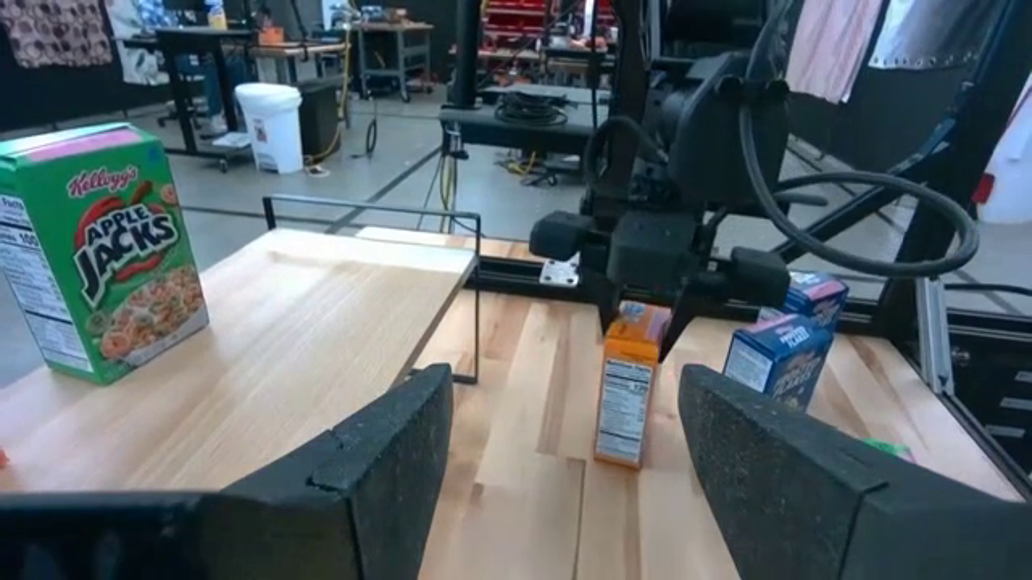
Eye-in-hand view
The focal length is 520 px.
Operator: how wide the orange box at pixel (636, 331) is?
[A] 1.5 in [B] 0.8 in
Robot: A
